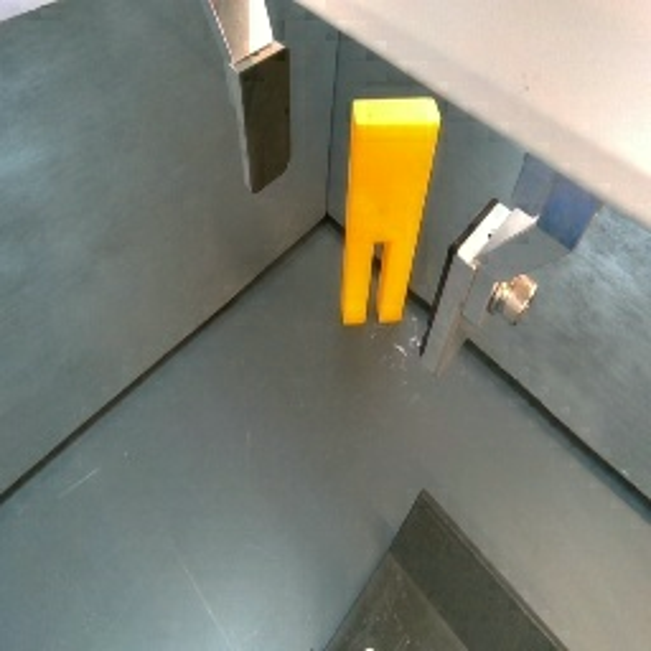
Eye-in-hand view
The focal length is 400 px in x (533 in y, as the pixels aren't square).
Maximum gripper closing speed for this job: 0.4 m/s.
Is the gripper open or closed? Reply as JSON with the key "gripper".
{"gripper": "open"}
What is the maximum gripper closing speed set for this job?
The maximum gripper closing speed is set to 0.4 m/s.
What's the depth of the grey floor at <230, 486> in this frame? A rough figure will do.
11 inches
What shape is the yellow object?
A tall rectangular block with a slot at the bottom
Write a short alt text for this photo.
A yellow forked block stands in the corner of a grey surface with grey walls, seen between two gripper fingers.
